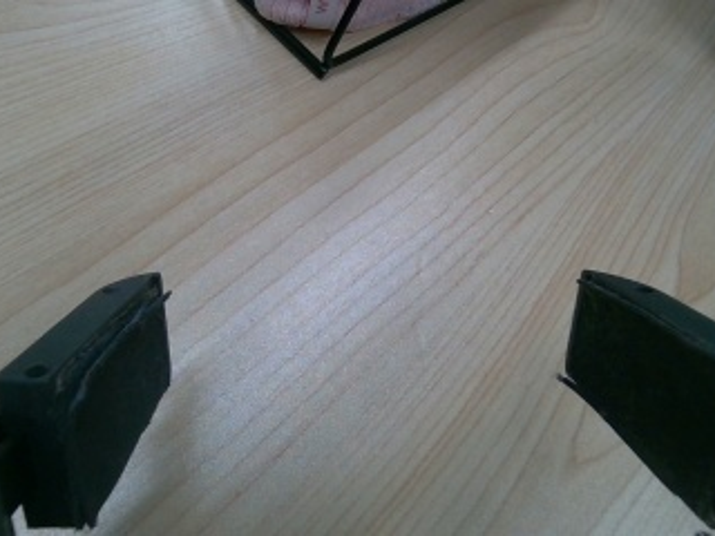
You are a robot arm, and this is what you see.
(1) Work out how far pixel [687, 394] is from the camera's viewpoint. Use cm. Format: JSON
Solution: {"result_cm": 6.5}
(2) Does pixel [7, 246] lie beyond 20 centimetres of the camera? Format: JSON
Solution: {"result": false}
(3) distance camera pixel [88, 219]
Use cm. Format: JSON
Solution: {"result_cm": 13.6}
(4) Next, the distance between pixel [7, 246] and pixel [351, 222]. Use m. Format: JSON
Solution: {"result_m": 0.101}
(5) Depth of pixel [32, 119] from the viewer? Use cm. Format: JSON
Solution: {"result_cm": 14.7}
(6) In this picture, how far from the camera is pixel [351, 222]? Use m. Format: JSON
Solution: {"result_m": 0.156}
